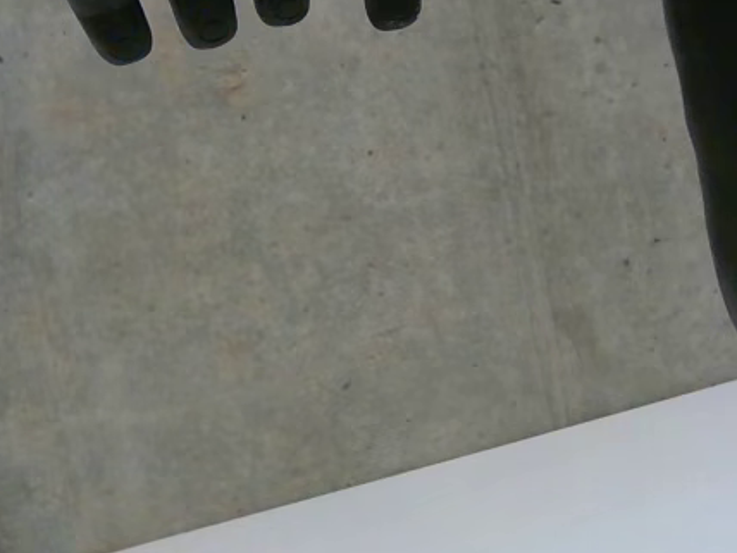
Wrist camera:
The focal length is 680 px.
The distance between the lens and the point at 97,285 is sixty-four centimetres.
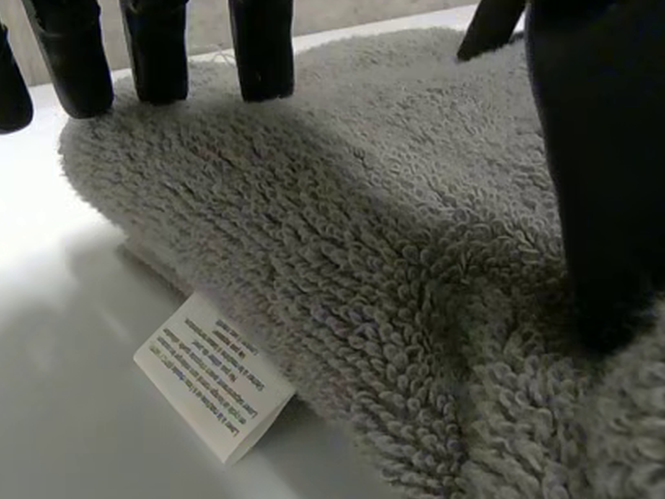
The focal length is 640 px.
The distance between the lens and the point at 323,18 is seventy-nine centimetres.
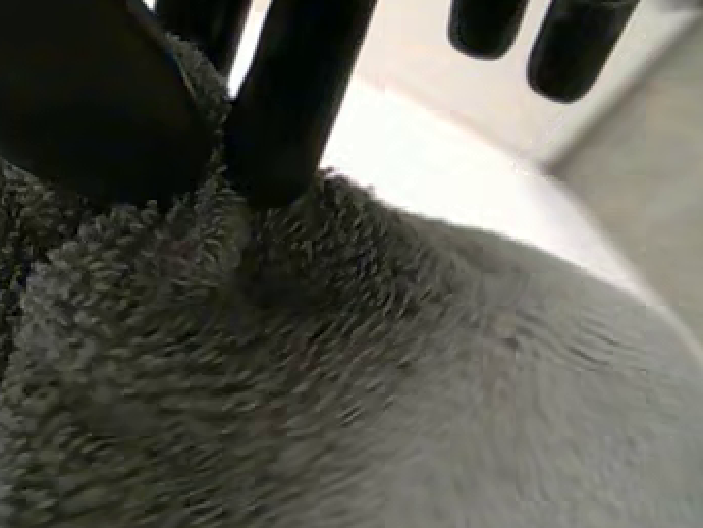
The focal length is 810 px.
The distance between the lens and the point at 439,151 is sixty-eight centimetres.
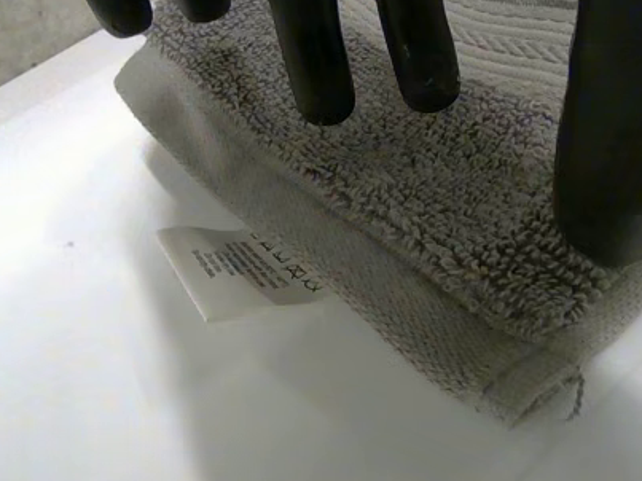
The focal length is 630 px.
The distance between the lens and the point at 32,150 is thirty-one centimetres.
